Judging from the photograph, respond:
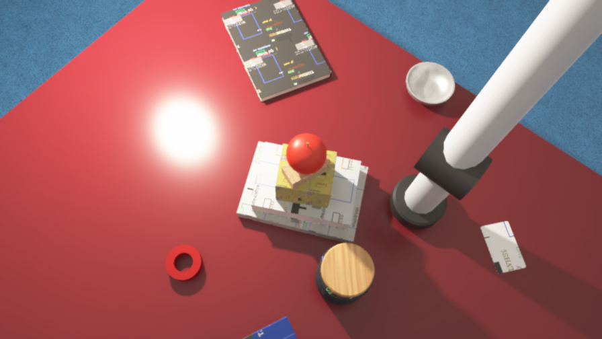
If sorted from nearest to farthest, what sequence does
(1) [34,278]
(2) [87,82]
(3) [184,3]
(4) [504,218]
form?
(1) [34,278] → (4) [504,218] → (2) [87,82] → (3) [184,3]

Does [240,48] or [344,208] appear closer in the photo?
[344,208]

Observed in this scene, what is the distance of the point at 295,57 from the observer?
3.012 feet

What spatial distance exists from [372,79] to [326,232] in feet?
1.130

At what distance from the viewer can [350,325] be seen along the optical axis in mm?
741

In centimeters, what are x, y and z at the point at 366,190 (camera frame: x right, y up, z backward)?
(12.2, -3.9, -83.2)

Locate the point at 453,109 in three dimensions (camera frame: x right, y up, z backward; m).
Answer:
(0.307, 0.120, -0.903)

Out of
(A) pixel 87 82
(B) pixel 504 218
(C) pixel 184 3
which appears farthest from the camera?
(C) pixel 184 3

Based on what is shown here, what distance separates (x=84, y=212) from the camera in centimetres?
79.8

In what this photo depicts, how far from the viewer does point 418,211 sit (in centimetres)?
77.5

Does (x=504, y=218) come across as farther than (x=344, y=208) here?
Yes

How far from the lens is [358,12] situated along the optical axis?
5.894 ft

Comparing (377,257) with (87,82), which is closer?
(377,257)

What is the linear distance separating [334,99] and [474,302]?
1.491ft

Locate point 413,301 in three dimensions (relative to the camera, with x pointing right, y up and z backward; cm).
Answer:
(19.1, -22.4, -76.0)

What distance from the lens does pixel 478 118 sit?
1.776 feet

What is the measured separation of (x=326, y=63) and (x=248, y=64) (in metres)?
0.157

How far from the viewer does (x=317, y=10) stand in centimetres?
98.7

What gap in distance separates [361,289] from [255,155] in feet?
1.026

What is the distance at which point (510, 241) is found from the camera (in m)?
0.804

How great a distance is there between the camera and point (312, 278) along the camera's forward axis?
2.521 ft

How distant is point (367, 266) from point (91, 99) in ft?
2.042

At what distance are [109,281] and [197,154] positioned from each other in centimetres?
26.7
